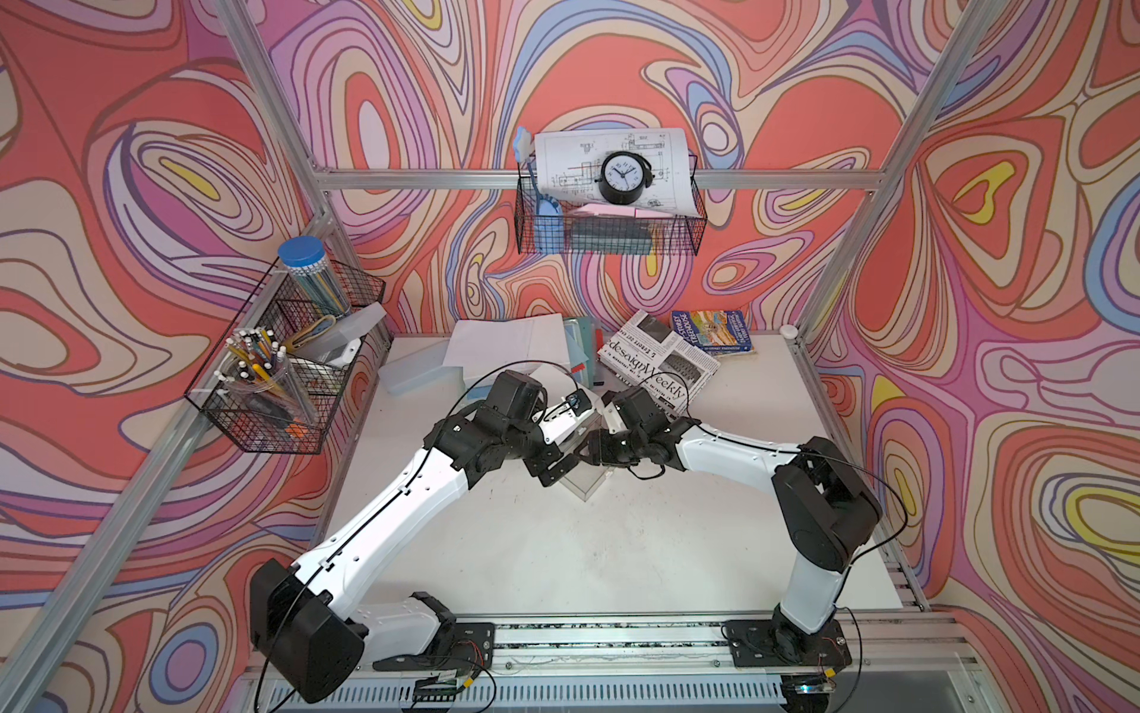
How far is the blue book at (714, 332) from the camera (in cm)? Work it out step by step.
Edges: (680, 333), (748, 331)
Actual size ≈ 18.2 cm
Size in pixels = √((748 - 680)² + (333 - 331)²) = 68 px
Focal length ≈ 440 px
Depth = focal length · actual size / size in pixels = 440 · 18.2 / 68 = 117.8 cm
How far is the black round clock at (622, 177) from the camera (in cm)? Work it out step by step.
Edges: (601, 166), (644, 188)
Actual size ≈ 9.0 cm
Size in pixels = √((644 - 601)² + (188 - 166)²) = 48 px
Depth = focal length · actual size / size in pixels = 440 · 9.0 / 48 = 82.5 cm
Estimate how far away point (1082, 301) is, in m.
0.571
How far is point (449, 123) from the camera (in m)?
0.853
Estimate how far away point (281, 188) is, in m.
0.837
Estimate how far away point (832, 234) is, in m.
1.041
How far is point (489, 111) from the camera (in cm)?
83.7
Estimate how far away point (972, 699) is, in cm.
70.4
